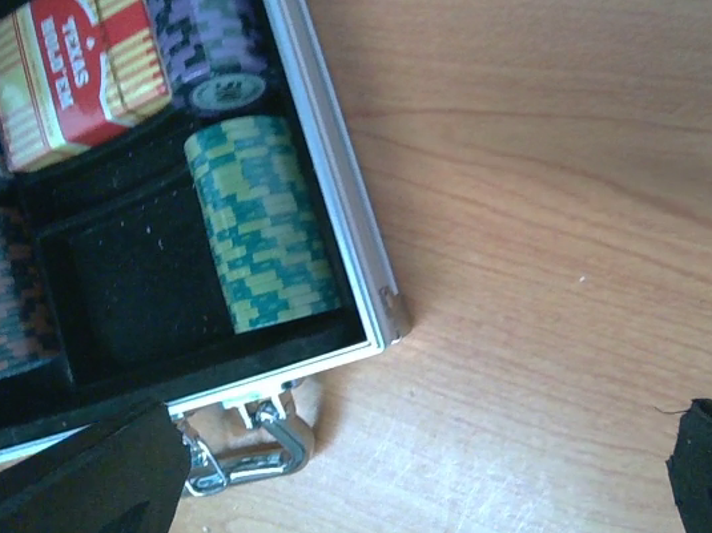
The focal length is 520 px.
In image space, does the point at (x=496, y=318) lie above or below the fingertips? above
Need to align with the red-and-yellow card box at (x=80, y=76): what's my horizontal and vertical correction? left 0.142m and up 0.041m
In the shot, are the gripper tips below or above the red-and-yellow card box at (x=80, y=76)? below
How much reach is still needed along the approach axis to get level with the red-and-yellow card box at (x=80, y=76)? 0.144m
